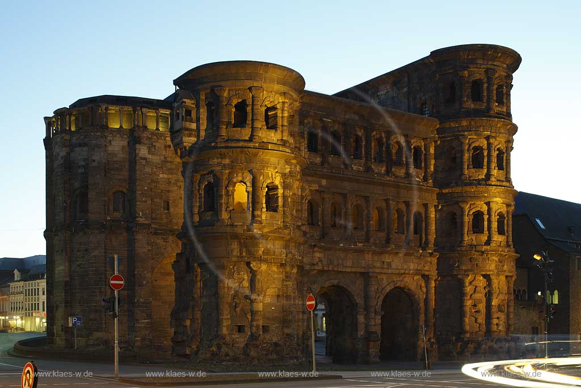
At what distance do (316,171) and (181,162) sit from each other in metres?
8.43

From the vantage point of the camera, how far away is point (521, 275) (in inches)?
2874

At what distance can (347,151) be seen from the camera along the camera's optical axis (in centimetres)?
5178

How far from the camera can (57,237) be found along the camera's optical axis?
1825 inches

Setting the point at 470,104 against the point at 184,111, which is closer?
the point at 184,111

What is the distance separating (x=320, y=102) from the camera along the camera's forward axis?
5050 cm

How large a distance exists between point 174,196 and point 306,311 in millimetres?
10378

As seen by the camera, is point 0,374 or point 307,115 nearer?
point 0,374

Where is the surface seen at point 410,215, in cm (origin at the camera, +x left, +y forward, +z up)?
(-828, 5500, -145)

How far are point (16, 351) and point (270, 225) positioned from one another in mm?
16998

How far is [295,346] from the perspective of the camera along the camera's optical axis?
146ft

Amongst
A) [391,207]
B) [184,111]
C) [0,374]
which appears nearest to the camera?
[0,374]

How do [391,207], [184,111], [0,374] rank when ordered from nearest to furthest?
[0,374] → [184,111] → [391,207]

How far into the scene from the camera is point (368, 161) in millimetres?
53031

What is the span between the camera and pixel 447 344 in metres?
54.7

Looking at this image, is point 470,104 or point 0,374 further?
point 470,104

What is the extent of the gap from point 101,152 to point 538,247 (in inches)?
1791

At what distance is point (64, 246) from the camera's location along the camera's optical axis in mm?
45438

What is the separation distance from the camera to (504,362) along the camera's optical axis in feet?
151

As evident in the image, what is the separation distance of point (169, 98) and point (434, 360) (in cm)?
2479

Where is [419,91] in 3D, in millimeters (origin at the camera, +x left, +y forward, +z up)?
(-9456, 58625, 7557)

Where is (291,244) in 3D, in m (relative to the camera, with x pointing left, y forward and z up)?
(-0.05, 45.34, -2.87)

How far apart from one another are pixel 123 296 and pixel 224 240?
6.67m
